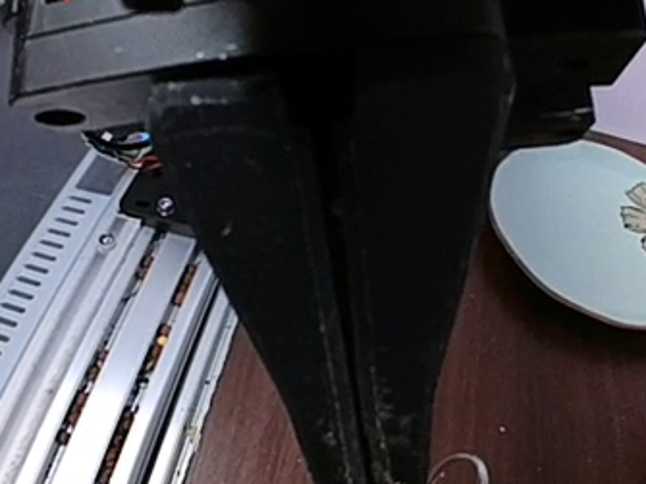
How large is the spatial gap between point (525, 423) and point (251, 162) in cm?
33.3

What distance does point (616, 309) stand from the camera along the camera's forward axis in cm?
41.5

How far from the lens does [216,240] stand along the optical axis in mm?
84

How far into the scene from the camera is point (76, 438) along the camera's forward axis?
32.8 cm

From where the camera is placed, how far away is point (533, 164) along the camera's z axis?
0.505 metres

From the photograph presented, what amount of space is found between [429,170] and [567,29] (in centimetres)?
3.6

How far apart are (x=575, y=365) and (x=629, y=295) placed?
7.7cm

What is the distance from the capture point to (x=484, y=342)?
402 millimetres

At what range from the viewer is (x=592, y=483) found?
1.111 ft

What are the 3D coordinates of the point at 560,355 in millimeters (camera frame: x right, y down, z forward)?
(152, 75, 400)

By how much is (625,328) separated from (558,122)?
1.154 feet

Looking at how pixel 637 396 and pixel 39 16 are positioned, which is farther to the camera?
pixel 637 396

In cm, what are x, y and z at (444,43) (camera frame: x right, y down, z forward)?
(1.4, -2.4, 7.5)

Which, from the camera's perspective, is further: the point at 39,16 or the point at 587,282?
the point at 587,282

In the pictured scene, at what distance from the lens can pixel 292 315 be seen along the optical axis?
8.6cm

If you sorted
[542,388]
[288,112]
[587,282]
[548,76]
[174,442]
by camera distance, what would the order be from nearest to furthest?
1. [288,112]
2. [548,76]
3. [174,442]
4. [542,388]
5. [587,282]

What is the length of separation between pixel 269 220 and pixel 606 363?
0.379 metres

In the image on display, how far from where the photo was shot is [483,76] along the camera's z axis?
0.075 meters

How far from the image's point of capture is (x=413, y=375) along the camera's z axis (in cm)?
8.6

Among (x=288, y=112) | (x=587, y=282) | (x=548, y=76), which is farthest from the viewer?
(x=587, y=282)

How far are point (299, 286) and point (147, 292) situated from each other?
1.095 feet

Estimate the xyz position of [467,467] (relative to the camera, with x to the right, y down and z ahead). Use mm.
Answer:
(78, 126, 342)

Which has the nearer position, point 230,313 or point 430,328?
point 430,328
